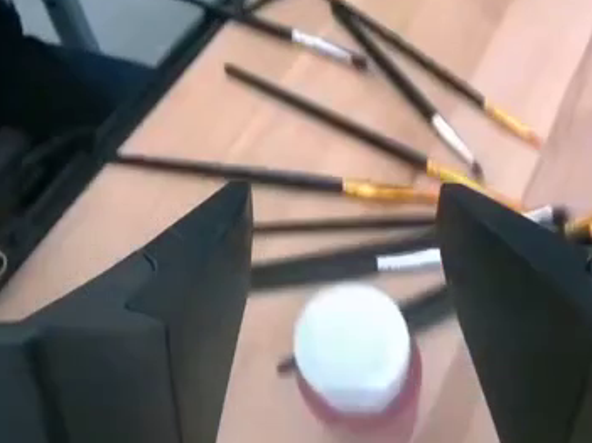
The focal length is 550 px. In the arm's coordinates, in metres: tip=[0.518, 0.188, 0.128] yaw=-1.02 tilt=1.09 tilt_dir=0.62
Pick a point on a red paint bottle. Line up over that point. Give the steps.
Red paint bottle: pixel (353, 344)
Spot straight below the gripper: (361, 300)
Error right in the picture ~ -0.003 m
Error up in the picture ~ -0.010 m
Picture right, in the arm's axes = (cos(yaw), sin(yaw)) = (cos(-1.02), sin(-1.02)) = (0.523, -0.852)
Picture up, in the arm's axes = (-sin(yaw), cos(yaw)) = (0.852, 0.523)
Move = error right * picture right + error up * picture up = -0.003 * (0.523, -0.852) + (-0.010) * (0.852, 0.523) = (-0.010, -0.003) m
Target = tip + move = (0.518, 0.188) + (-0.010, -0.003) = (0.508, 0.185) m
Distance to move = sqrt((-0.010)**2 + (-0.003)**2) = 0.010 m
Lined up already (within 0.02 m)? 0.010 < 0.02, so yes
